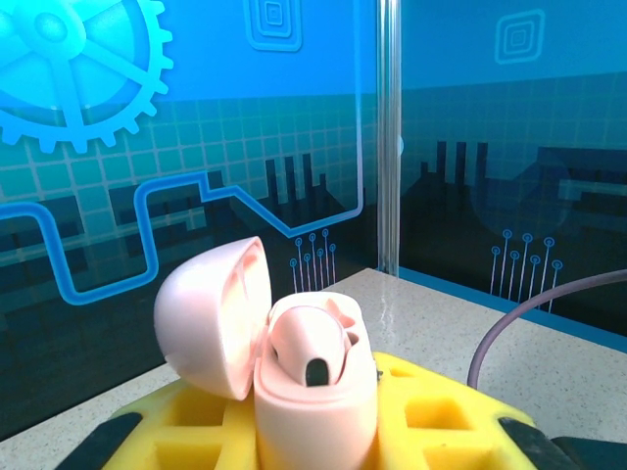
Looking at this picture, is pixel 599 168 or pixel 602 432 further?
pixel 599 168

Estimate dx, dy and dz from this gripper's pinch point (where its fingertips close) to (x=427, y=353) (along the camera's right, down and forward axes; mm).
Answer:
(179, 154, 506)

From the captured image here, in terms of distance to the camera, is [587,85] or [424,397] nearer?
[424,397]

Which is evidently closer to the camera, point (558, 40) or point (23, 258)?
point (23, 258)

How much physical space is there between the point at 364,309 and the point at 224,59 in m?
0.51

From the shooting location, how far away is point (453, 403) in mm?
67

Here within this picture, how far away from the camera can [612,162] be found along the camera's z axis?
0.58 m

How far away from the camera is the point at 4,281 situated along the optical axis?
46.0cm

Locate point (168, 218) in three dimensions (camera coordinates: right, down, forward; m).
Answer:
(-0.223, -0.024, 0.583)

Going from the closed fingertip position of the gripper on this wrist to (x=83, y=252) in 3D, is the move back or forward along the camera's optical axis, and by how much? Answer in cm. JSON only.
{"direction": "forward", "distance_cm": 42.0}

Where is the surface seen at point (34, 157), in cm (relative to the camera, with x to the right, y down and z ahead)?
(-33.9, -9.4, 45.9)

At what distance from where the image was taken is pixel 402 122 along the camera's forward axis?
84.3cm

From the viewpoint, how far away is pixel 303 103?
0.71 m

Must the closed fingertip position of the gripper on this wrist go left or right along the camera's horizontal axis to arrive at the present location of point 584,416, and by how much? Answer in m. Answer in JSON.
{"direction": "right", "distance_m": 0.333}

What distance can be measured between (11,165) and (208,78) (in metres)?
0.29

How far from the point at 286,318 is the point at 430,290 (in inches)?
31.02

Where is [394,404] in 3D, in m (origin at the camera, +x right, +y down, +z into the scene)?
(0.015, 0.031, 0.068)

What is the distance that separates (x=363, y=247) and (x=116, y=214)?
55.0cm

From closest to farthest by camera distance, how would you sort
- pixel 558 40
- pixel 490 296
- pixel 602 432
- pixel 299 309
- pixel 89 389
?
pixel 299 309
pixel 602 432
pixel 89 389
pixel 558 40
pixel 490 296

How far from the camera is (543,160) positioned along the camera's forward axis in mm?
651

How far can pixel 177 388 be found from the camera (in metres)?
0.07

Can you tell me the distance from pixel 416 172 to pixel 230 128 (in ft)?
1.41

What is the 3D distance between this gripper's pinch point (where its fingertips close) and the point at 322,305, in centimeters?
2.0

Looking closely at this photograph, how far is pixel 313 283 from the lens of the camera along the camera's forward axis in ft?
2.69

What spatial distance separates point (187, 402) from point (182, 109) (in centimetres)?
57.1

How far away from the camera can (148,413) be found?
0.205 ft

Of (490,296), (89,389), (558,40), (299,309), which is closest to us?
(299,309)
